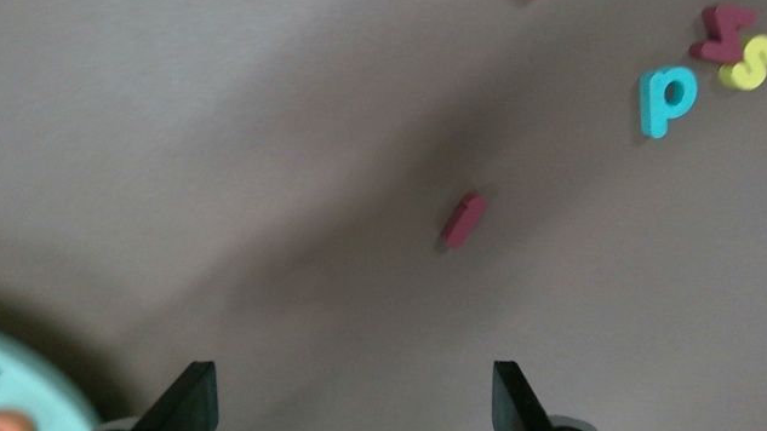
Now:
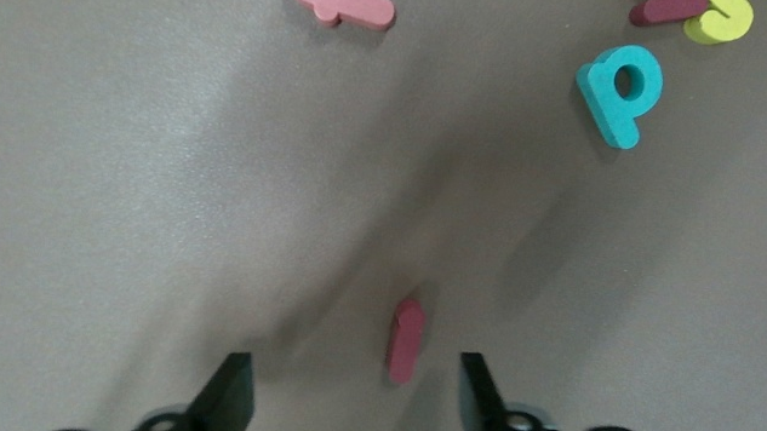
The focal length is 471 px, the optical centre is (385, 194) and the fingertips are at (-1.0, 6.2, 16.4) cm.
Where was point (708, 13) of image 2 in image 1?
[739, 65]
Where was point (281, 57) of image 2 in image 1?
out of view
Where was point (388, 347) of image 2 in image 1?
[448, 222]
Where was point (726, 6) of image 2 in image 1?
[751, 64]
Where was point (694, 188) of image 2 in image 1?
[684, 181]
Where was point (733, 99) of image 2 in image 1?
[730, 130]
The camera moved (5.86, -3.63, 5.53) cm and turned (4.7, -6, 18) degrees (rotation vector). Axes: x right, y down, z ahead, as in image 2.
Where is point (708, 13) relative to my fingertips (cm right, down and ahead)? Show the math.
Match in image 1: (739, 65)
Lens distortion: small
With the camera's turn undone = (739, 65) rotated by (-4.7, 6, -18) degrees = (753, -19)
Parallax in x = 753 − 708 = 45 px
Pixels from centre = 753 − 385 = 368 px
Depth = (focal length × move right − pixels from centre × move ahead) ÷ parallax = (471 × 5.86 − 368 × 5.53) ÷ 45 = (2760.06 − 2035.04) ÷ 45 = 725.02 ÷ 45 = 16.1 cm
Right of the camera = (x − centre x) × depth ÷ focal length = (708 − 385) × 16.1 ÷ 471 = 11.0 cm
Down from the camera = (y − centre y) × depth ÷ focal length = (13 − 194) × 16.1 ÷ 471 = -6.2 cm
From the fingertips = (right, down, depth) − fingertips = (11.0, -6.2, 16.1) − (-1.0, 6.2, 16.4) = (12.0, -12.4, -0.3) cm
Would closing now pinch that exact spot? no
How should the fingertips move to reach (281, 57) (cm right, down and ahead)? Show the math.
Match in image 1: out of view, so can't triangulate
Depth ≈ 14.7 cm
Right of the camera = (x − centre x) × depth ÷ focal length = (281 − 385) × 14.7 ÷ 471 = -3.2 cm
Down from the camera = (y − centre y) × depth ÷ focal length = (57 − 194) × 14.7 ÷ 471 = -4.3 cm
From the fingertips = (right, down, depth) − fingertips = (-3.2, -4.3, 14.7) − (-1.0, 6.2, 16.4) = (-2.2, -10.5, -1.7) cm
Would closing now pinch that exact spot? no
